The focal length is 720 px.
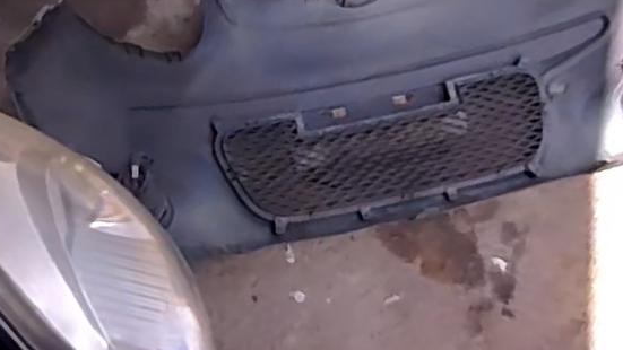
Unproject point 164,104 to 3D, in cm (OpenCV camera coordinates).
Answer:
(-35.0, -16.5, 170.4)

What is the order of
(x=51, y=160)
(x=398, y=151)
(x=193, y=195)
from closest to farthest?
(x=51, y=160), (x=193, y=195), (x=398, y=151)

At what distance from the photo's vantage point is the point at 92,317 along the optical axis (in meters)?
0.663

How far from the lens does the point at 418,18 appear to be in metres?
1.902

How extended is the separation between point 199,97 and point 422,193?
584mm

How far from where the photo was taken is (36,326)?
2.115ft

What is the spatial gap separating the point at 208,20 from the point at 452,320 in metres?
0.902

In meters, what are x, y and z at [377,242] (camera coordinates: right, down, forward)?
(0.151, 0.163, 1.734)

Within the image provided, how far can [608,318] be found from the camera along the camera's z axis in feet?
5.638

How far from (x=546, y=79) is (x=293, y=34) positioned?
2.195 feet

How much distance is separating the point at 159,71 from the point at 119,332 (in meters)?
1.066

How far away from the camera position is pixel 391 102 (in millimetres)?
1916

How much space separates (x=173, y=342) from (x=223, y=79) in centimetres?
109.6

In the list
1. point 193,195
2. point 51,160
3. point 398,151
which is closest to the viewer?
point 51,160

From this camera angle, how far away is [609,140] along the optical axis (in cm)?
189.6

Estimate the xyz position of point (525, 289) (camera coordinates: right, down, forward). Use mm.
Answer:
(495, 274, 1742)

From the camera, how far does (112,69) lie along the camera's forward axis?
1603 millimetres

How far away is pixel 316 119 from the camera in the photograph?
185.5 centimetres

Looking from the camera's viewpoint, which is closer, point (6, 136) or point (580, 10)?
point (6, 136)

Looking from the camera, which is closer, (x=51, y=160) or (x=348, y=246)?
(x=51, y=160)

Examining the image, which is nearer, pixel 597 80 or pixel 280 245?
pixel 280 245

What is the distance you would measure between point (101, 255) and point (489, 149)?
1330 millimetres

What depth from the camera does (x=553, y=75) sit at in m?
1.977
